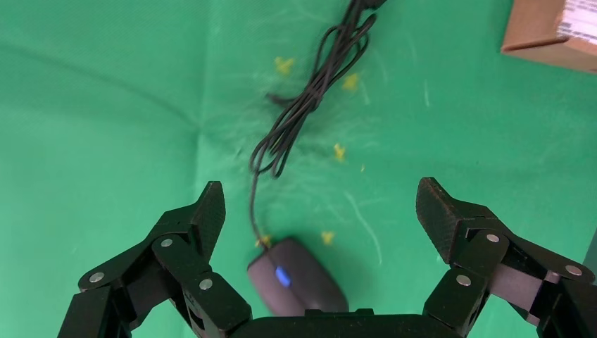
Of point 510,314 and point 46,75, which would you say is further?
point 510,314

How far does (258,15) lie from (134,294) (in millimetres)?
197

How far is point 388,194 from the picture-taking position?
0.279 metres

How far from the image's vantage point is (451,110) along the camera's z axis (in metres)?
0.275

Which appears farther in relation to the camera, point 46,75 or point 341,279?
point 341,279

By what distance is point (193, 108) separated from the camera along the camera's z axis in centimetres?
22.3

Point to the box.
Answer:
[552, 31]

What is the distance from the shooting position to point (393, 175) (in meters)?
0.276

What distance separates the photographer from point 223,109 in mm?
228

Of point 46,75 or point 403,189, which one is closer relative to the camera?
point 46,75

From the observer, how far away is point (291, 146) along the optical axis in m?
0.238

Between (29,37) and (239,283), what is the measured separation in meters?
0.228

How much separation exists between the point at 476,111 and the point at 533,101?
6.4 cm

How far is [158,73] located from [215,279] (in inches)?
7.08

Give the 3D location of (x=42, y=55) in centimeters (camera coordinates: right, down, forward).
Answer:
(-16.6, -7.5, 19.5)

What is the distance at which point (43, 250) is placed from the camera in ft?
0.732

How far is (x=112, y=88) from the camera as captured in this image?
0.208 metres

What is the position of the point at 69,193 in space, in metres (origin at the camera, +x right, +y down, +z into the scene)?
(-0.166, 0.015, 0.218)
